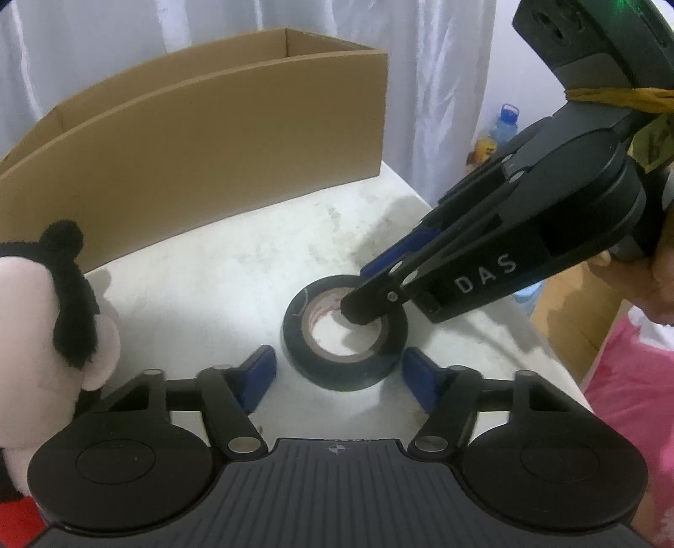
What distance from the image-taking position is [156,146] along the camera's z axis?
0.154 m

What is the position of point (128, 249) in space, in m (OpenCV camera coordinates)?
(-0.162, -0.023, 0.196)

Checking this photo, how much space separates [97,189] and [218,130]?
91 millimetres

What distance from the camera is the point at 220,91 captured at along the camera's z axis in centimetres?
14.5

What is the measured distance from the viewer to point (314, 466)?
0.055m

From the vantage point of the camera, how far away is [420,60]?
0.579m

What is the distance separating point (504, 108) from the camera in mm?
1335

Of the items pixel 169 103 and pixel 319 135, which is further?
pixel 319 135

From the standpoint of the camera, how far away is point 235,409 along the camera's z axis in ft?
0.245

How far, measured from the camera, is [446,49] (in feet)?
1.959

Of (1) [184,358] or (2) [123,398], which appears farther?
(1) [184,358]

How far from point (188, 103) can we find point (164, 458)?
0.571 feet

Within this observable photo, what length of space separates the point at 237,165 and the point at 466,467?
20.1 cm

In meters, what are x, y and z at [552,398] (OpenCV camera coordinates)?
(0.061, 0.035, 0.071)

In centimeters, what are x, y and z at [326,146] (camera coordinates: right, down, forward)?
(-1.1, -9.2, 20.4)

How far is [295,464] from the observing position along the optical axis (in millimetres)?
55

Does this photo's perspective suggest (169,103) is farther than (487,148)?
No

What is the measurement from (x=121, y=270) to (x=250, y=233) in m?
0.105

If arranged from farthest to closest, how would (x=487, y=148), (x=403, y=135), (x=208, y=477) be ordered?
1. (x=487, y=148)
2. (x=403, y=135)
3. (x=208, y=477)

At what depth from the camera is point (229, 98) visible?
152 millimetres

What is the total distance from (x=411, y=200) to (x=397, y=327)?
0.116 meters

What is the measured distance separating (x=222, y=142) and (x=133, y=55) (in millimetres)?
362

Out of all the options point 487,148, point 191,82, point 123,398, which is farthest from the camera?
point 487,148
